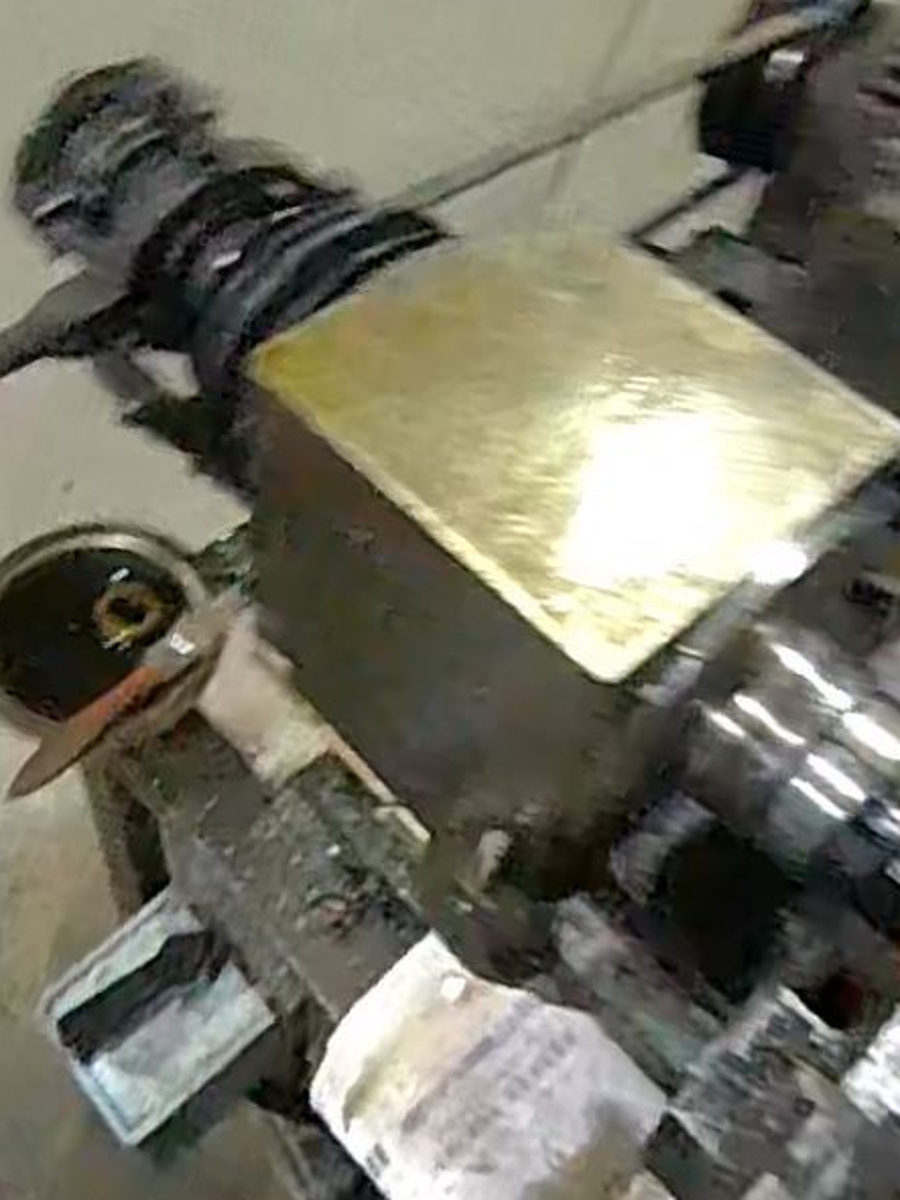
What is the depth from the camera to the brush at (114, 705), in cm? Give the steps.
Edge pixels: (16, 801), (238, 608)
Physical span parallel to the image plane ≈ 14.6 cm
Span in pixels = √((238 − 16)² + (801 − 608)²) = 294 px
Focal length ≈ 1260 px
Distance from the camera = focal length × physical span / span in pixels = 1260 × 14.6 / 294 = 62.6 cm
